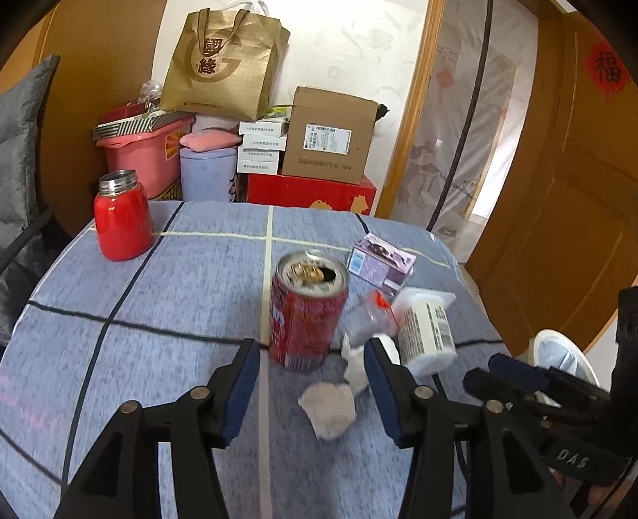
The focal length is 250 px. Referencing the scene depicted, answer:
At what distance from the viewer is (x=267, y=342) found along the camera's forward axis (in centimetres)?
20.2

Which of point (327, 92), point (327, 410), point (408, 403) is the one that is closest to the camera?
point (408, 403)

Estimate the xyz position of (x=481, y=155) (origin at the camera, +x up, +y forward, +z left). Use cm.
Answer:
(57.9, 107.5, -88.0)

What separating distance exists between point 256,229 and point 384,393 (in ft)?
1.00

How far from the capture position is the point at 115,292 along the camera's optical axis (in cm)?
20.1

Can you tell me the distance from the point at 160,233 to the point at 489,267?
1523mm

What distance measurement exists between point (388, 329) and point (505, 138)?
4.831 ft

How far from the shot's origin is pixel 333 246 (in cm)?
34.6

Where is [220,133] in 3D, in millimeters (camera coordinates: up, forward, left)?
(381, 645, 290)

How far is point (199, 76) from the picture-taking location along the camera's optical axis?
1.488ft

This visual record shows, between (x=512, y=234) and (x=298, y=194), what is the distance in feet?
3.73

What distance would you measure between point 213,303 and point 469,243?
1.60m

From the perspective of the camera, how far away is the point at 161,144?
1.777 feet

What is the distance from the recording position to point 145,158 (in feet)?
1.68

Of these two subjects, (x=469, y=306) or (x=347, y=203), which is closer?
(x=469, y=306)

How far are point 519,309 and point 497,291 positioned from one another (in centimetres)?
23.5

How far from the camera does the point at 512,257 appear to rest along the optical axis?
1.01m

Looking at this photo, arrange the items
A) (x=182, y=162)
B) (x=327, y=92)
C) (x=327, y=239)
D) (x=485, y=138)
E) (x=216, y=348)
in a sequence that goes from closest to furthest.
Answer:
(x=216, y=348) → (x=327, y=239) → (x=327, y=92) → (x=182, y=162) → (x=485, y=138)

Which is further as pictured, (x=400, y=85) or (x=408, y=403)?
(x=400, y=85)

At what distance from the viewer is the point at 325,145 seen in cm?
66.1

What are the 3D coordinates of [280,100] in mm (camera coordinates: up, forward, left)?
(534, 717, 125)

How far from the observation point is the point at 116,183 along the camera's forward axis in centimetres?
21.4

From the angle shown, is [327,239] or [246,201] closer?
[327,239]
